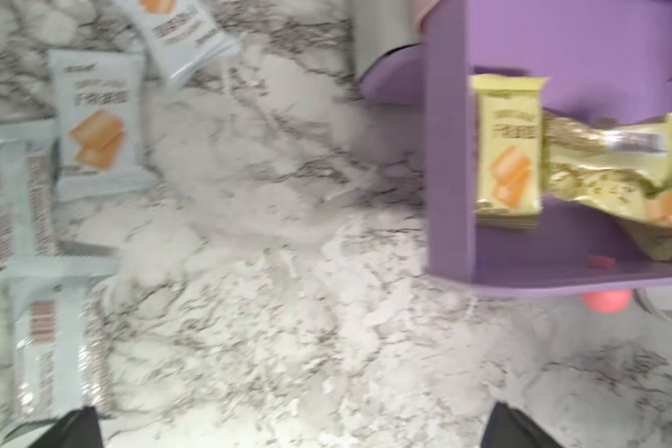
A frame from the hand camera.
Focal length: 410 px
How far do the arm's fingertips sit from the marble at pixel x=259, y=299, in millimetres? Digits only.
165

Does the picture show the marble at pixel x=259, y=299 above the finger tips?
yes

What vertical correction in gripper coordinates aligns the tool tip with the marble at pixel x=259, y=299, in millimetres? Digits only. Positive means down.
83

